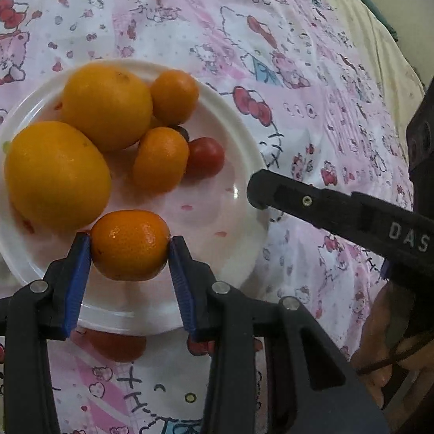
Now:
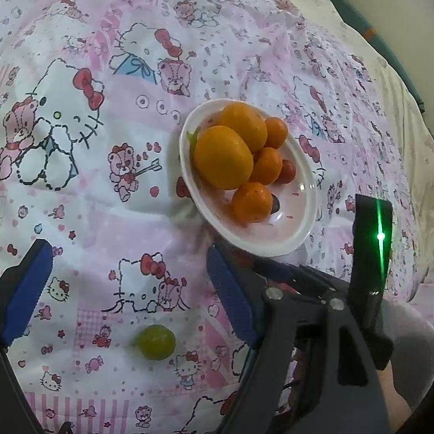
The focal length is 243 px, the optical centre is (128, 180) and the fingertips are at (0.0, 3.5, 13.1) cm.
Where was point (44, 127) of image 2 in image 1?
out of view
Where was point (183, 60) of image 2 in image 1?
[21, 29]
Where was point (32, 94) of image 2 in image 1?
out of view
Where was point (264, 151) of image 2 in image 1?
[148, 136]
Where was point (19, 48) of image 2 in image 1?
out of view
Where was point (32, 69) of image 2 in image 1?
out of view
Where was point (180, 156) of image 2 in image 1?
out of view
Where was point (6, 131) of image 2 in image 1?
out of view
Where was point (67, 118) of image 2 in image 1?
out of view
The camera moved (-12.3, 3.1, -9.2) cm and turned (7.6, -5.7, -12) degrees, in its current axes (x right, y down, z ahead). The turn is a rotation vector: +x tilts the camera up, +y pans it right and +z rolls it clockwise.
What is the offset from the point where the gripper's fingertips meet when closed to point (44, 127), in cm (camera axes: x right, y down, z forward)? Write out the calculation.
Same point in image 1: out of view, so can't triangulate
Estimated depth ≈ 20.2 cm
Right of the camera ≈ -7.4 cm
Down from the camera ≈ -4.7 cm
Offset = (right, down, depth) − fingertips = (-7.4, -4.7, 20.2) − (0.0, 3.5, 13.1) = (-7.4, -8.2, 7.1) cm
Between the fingers? no
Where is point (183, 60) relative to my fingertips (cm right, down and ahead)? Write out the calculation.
Same point in image 1: (21, 29)
Lens distortion: too large to triangulate
Estimated depth ≈ 29.2 cm
Right of the camera ≈ 7.3 cm
Down from the camera ≈ -16.2 cm
Offset = (right, down, depth) − fingertips = (7.3, -16.2, 29.2) − (0.0, 3.5, 13.1) = (7.3, -19.7, 16.1) cm
Between the fingers? no
